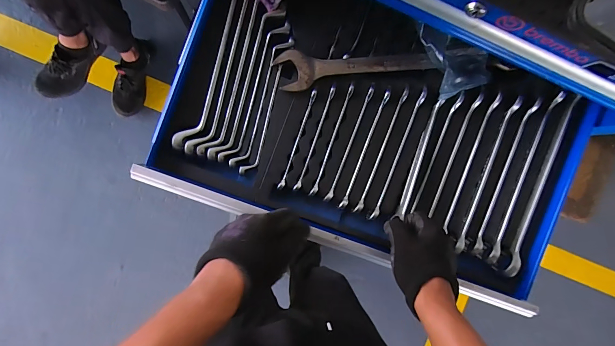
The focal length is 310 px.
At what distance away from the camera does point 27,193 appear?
1.08 m

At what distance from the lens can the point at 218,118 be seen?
0.43 m

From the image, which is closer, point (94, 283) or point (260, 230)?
point (260, 230)

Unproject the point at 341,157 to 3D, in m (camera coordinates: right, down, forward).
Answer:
(0.049, -0.023, 0.455)

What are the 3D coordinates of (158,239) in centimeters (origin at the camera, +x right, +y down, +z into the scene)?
(-56.5, 25.1, 118.7)

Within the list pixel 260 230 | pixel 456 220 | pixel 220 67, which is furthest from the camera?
pixel 456 220

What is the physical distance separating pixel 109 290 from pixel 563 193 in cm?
134.3

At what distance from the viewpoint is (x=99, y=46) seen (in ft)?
3.24

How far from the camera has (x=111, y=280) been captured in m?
1.13

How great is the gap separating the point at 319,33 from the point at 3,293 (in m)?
1.43

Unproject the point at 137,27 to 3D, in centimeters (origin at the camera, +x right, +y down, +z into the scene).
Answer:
(-59.1, -50.7, 109.2)

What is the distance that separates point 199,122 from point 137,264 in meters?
0.97

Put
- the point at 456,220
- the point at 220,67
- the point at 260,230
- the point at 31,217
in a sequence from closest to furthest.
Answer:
the point at 260,230 → the point at 220,67 → the point at 456,220 → the point at 31,217

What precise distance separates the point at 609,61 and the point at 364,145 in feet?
0.91

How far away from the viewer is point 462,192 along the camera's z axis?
47.5 centimetres

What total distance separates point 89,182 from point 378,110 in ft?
3.71

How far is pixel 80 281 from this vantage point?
1.12 meters

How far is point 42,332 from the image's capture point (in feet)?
3.72

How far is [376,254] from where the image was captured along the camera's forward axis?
16.69 inches

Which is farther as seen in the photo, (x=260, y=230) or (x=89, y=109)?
(x=89, y=109)

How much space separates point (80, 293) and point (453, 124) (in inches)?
52.19

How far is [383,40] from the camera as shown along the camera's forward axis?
0.46 metres

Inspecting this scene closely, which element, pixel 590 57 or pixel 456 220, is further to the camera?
pixel 456 220
